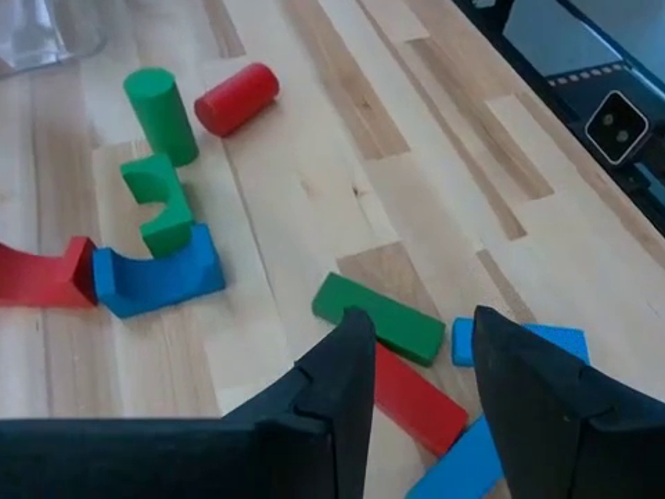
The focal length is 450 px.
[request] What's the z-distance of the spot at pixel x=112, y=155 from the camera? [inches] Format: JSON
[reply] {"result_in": 13.2}
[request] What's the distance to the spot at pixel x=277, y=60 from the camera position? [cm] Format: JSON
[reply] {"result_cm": 40.1}
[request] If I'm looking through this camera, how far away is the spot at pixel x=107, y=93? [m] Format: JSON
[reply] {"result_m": 0.371}
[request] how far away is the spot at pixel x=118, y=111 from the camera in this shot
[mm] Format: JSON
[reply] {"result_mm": 360}
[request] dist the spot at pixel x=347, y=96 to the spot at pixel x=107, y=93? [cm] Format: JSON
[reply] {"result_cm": 18.8}
